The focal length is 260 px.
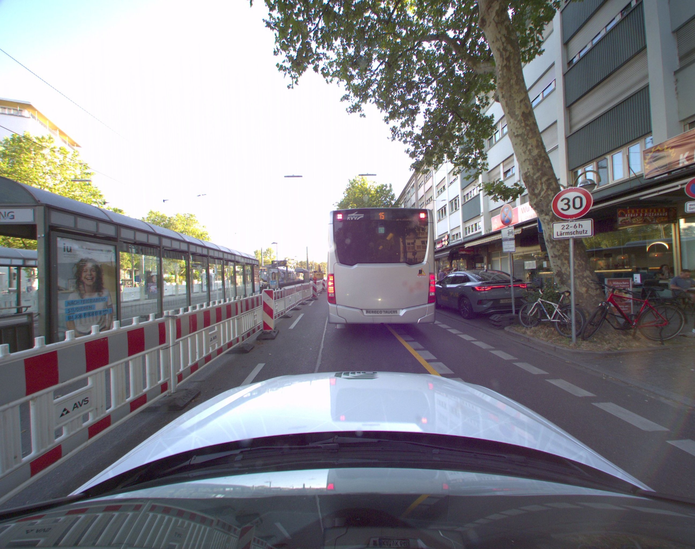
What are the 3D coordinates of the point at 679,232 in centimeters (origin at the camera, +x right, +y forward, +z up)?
(1021, 812, 126)

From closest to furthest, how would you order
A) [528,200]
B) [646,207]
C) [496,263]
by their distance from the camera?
[528,200], [646,207], [496,263]

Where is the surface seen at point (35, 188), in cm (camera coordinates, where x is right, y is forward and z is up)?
(-531, 435, 140)

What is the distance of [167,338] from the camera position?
3111 millimetres

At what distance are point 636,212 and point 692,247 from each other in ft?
6.51

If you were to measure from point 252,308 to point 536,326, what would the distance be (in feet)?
22.9

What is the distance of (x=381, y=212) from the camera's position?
19.9 feet

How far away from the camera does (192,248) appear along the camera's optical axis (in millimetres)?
8567

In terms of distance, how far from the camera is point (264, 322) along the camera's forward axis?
21.9 feet

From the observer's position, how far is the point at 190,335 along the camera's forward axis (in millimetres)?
3611

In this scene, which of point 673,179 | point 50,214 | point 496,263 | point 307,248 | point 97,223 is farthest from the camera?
point 307,248

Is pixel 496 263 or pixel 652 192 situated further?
pixel 496 263

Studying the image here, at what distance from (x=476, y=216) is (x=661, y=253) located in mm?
12107

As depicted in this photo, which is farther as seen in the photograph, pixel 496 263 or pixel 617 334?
pixel 496 263

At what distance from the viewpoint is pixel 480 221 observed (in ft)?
64.3

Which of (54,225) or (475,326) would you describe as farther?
(475,326)

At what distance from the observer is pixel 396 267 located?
596cm

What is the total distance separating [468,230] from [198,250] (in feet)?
65.6

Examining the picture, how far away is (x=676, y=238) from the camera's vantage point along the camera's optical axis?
26.5ft

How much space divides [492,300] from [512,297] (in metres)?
0.59

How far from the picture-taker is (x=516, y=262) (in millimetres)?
16181

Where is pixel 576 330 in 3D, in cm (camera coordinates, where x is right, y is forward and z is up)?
(444, 516, -114)

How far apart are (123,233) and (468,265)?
73.1ft
